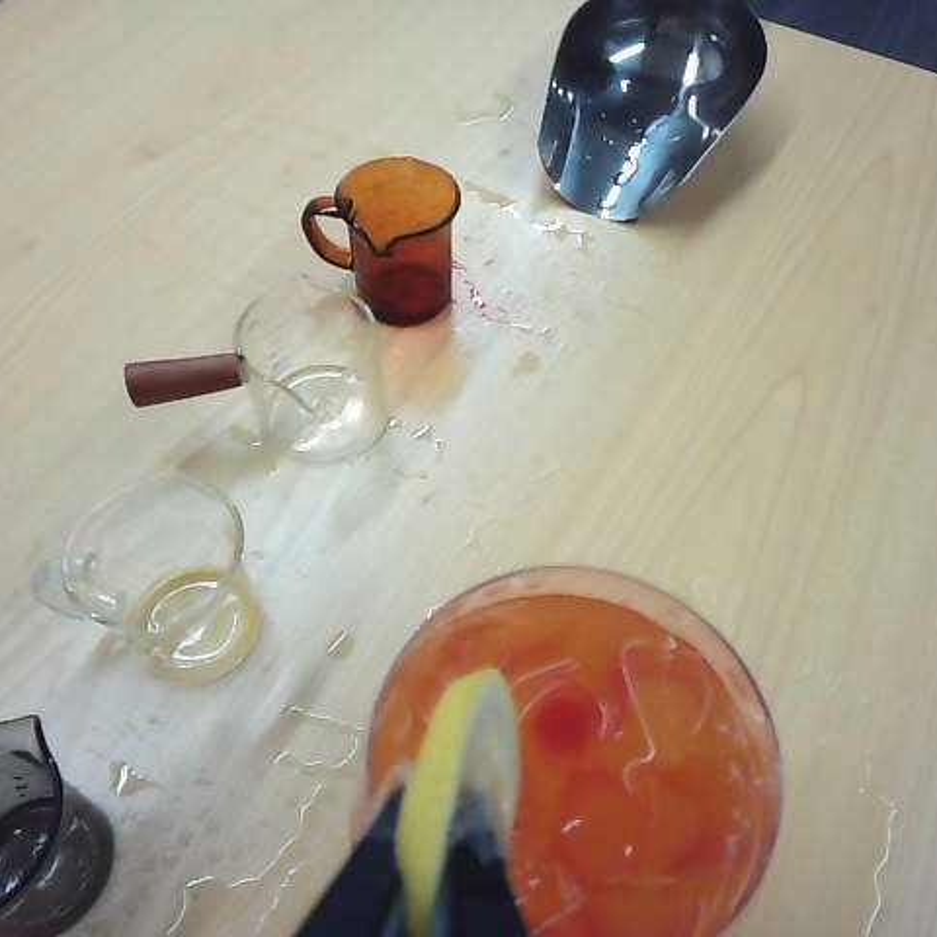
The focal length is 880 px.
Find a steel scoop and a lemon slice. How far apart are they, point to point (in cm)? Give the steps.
Steel scoop: at (656, 77), depth ~ 55.7 cm
Lemon slice: at (469, 750), depth ~ 10.3 cm
Offset across the image ~ 29.4 cm
Depth offset = 55.7 - 10.3 = 45.4 cm
Distance = sqrt(offset across the image**2 + depth offset**2) = sqrt(29.4**2 + 45.4**2) = 54.1 cm
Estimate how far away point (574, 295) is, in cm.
47.5
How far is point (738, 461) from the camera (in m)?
0.42
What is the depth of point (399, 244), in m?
0.41
